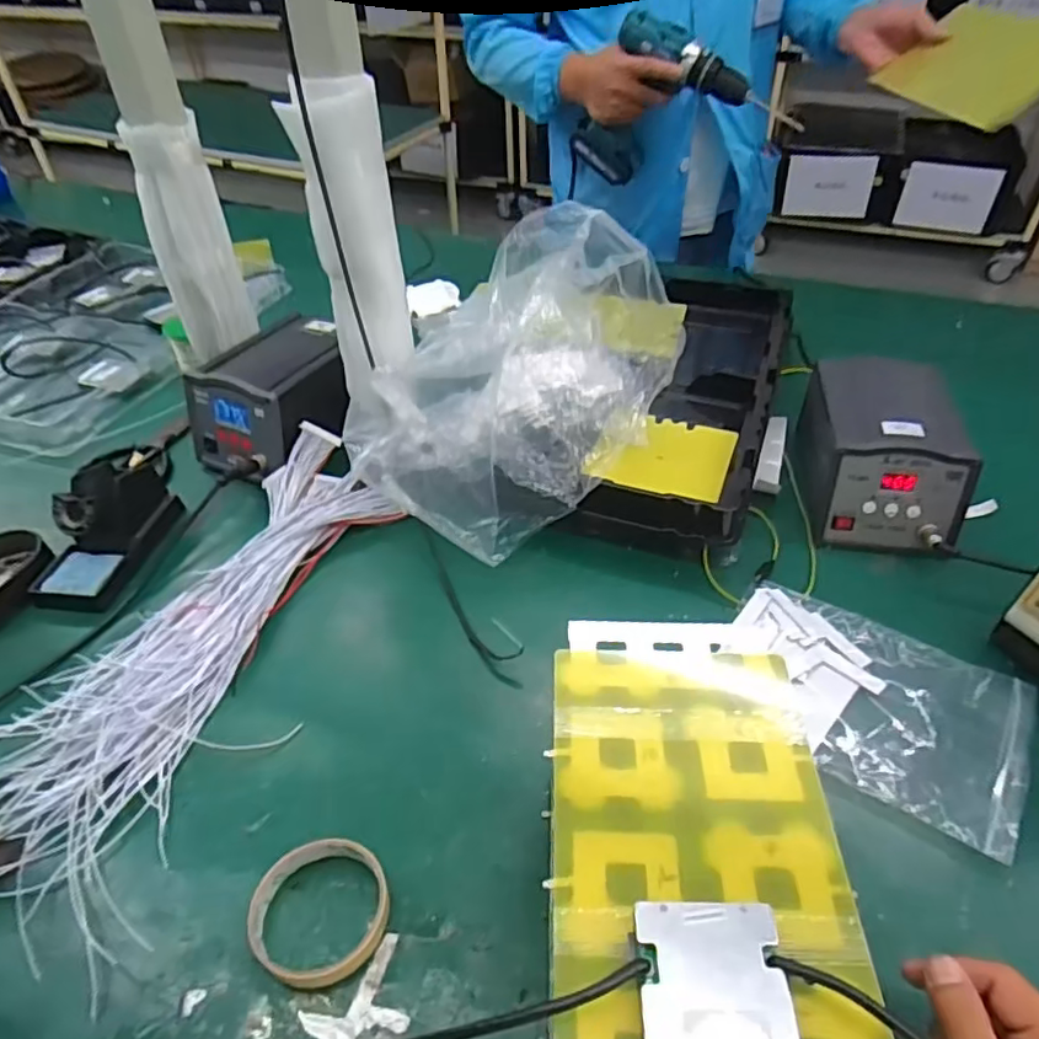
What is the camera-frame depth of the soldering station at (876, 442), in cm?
71.0
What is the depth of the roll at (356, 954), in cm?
45.3
